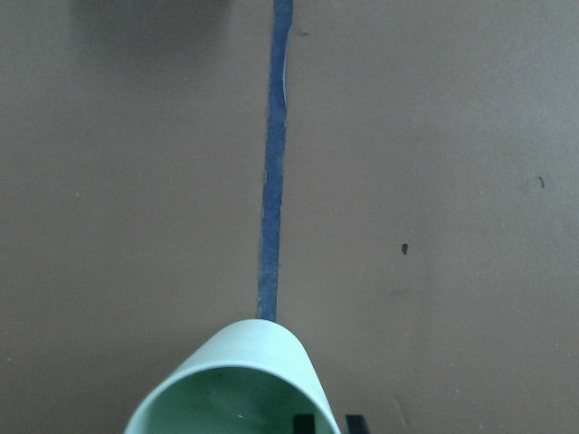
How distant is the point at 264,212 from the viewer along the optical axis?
0.22 m

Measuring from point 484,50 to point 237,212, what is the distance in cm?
15.5

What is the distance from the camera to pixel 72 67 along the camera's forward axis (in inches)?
8.19

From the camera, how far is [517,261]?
22.6 cm

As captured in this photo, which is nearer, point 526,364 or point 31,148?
point 31,148

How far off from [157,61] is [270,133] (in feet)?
0.22

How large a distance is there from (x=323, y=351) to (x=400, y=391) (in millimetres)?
48

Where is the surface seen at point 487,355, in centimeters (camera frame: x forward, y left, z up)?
(22.8, -10.7, -7.7)

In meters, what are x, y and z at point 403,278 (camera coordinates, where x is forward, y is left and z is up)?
(0.223, -0.060, -0.034)

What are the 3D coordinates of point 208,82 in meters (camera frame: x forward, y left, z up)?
(0.212, 0.042, 0.068)

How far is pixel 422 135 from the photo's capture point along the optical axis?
0.22 m

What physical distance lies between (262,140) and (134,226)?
0.259 ft

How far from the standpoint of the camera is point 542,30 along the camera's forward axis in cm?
22.1

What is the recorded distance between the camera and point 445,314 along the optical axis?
8.87 inches

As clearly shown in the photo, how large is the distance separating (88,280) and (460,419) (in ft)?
0.70

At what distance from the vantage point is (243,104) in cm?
21.4

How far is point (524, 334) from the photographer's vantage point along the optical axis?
0.750 ft

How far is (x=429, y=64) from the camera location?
218mm

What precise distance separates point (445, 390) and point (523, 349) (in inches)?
1.91
